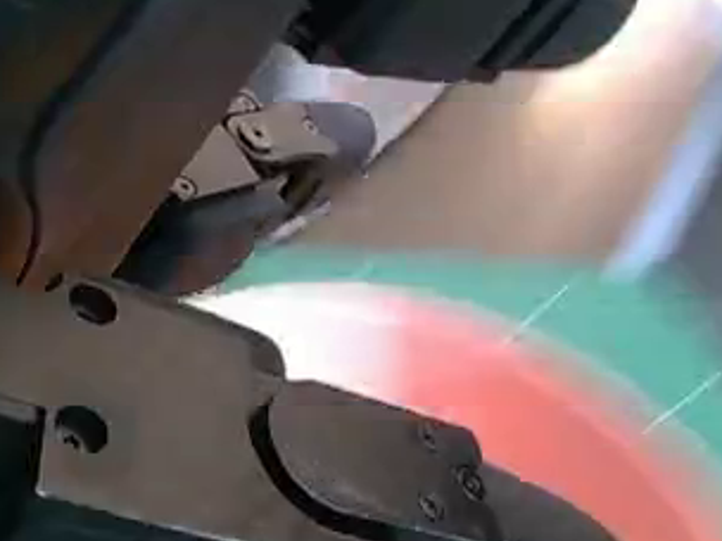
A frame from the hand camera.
Is the spot at <333, 331> or the spot at <207, 421> the nearer one? Reply in plain English.
Of the spot at <333, 331> and the spot at <207, 421>, nearest the camera position is the spot at <207, 421>.
quick q: the spot at <34, 181> under 100 millimeters from the cam? Write 1 for yes and 0 for no.
1
need distance the spot at <112, 155> to the spot at <93, 414>
Reply in plain English.
A straight line from the spot at <112, 155> to the spot at <93, 414> would be 21 millimeters long.
How far are the spot at <155, 444> and the spot at <207, 421> from each other? Reply in plain English.
The distance of the spot at <155, 444> from the spot at <207, 421> is about 6 millimeters.
Please report the distance between the lens and the spot at <112, 155>. Reply in plain English.
In this image, the depth of the spot at <112, 155> is roughly 73 millimeters.
Could you check if the spot at <93, 414> is closer to the camera than 50 millimeters? Write 1 for yes and 0 for no.
0
